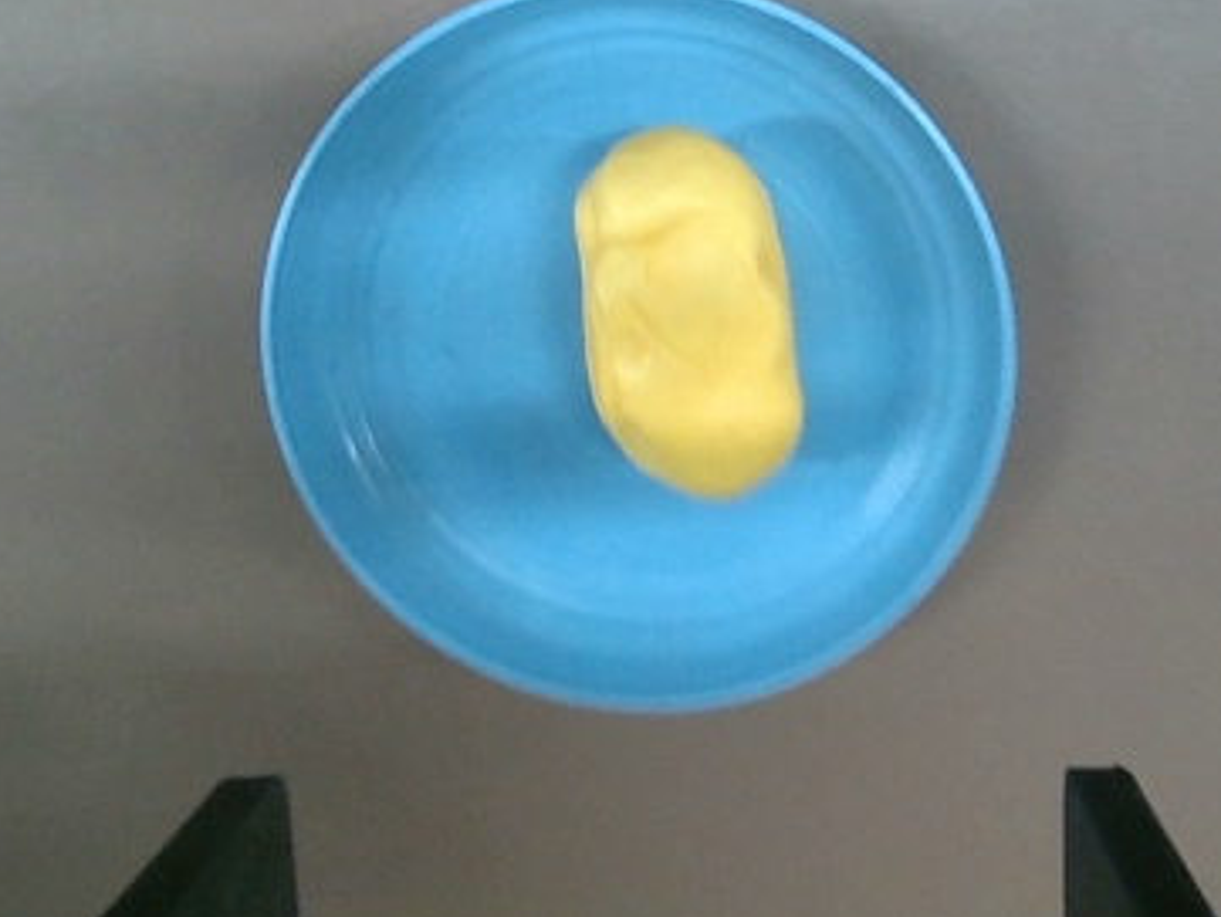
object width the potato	2.0 inches
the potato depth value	12.0 inches
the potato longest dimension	3.6 inches
